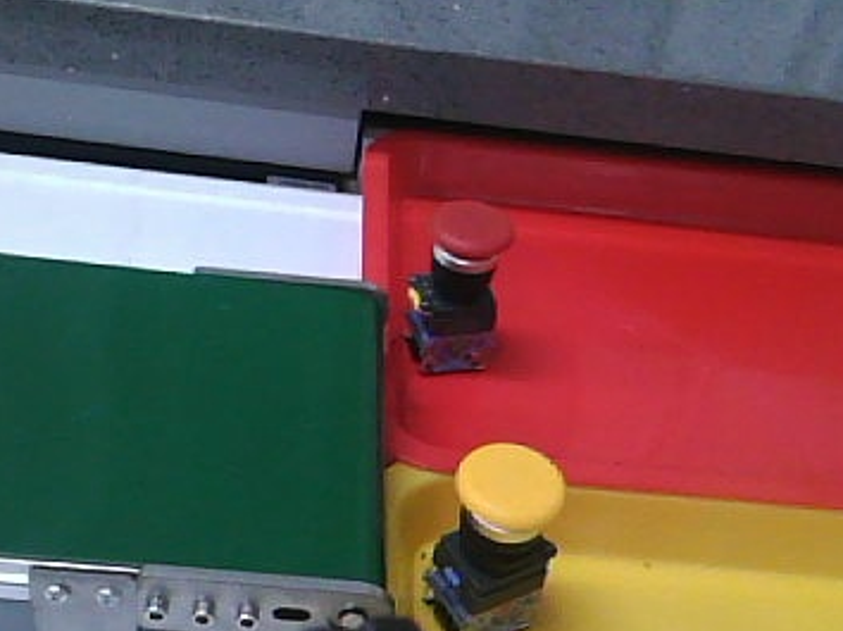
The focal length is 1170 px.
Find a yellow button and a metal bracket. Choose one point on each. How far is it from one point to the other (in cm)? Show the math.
Yellow button: pixel (508, 482), depth ~ 39.8 cm
Metal bracket: pixel (96, 613), depth ~ 37.2 cm
Difference across the image ~ 14.0 cm
Depth difference = 39.8 - 37.2 = 2.6 cm
Distance = sqrt(difference across the image**2 + depth difference**2) = sqrt(14.0**2 + 2.6**2) = 14.2 cm
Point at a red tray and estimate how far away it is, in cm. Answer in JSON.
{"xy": [725, 329], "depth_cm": 59.3}
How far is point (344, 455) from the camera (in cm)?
40.9
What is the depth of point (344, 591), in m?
0.367
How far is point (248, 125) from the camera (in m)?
0.629
